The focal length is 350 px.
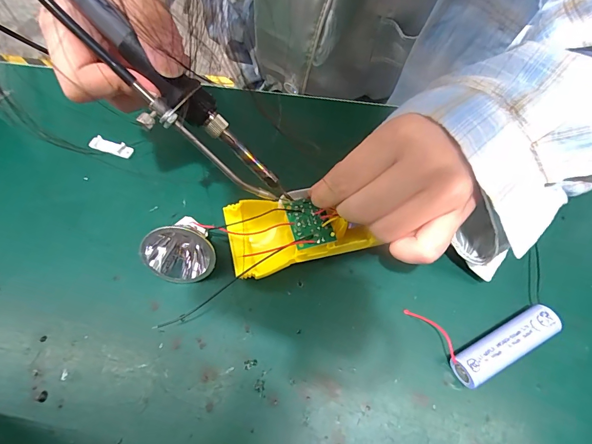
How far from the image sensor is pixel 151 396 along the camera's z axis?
0.199 metres

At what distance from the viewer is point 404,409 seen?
0.196 meters

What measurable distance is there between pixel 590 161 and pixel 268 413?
23.1 centimetres

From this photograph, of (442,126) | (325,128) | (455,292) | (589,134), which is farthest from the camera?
(325,128)

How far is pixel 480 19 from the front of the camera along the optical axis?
9.58 inches

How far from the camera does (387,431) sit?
190mm

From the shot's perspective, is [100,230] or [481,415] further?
[100,230]

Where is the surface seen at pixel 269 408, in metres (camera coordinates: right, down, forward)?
(-0.015, 0.104, 0.196)

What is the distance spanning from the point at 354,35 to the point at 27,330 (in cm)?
31.5

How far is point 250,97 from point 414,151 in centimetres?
19.0

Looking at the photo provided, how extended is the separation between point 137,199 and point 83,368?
11.6cm

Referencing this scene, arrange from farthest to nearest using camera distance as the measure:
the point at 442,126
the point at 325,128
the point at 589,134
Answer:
the point at 325,128
the point at 589,134
the point at 442,126

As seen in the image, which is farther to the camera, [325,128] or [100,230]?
[325,128]

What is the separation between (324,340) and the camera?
213 mm

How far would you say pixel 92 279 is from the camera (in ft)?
0.761

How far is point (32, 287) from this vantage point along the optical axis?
230mm

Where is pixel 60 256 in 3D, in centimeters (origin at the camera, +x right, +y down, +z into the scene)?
(-16.1, 2.4, 24.1)

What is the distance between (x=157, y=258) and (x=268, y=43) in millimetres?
197

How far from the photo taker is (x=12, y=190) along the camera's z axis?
0.878 feet

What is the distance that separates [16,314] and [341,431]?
0.209 m

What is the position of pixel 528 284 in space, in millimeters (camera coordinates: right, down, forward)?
(151, 41, 229)

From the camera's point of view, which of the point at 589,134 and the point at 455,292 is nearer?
the point at 589,134

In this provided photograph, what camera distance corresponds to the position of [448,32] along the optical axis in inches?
9.93
